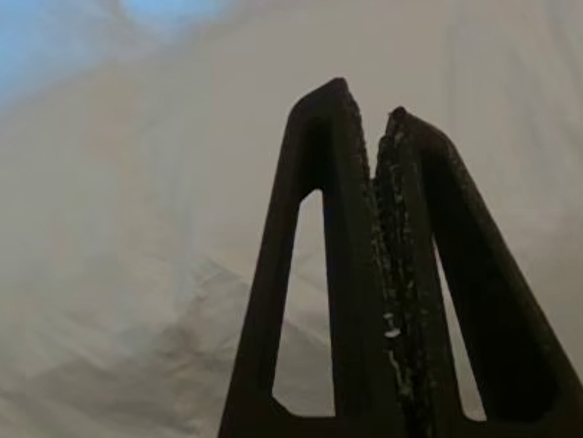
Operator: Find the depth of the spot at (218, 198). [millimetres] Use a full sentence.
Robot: The spot at (218, 198) appears at a camera distance of 676 mm.
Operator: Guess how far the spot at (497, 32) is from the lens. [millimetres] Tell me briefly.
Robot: The depth at the spot at (497, 32) is 695 mm.
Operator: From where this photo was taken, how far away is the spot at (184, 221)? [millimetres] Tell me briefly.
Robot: The spot at (184, 221) sits 674 mm from the camera.
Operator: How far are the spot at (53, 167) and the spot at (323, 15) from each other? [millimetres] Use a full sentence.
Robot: The Euclidean distance from the spot at (53, 167) to the spot at (323, 15) measures 254 mm.
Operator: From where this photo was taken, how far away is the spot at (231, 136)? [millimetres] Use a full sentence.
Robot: The estimated depth of the spot at (231, 136) from the camera is 704 mm.
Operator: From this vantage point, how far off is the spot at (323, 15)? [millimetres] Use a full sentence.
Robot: The range from the camera to the spot at (323, 15) is 771 mm.
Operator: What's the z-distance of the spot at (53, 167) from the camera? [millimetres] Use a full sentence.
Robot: Seen from the camera, the spot at (53, 167) lies at a depth of 733 mm.
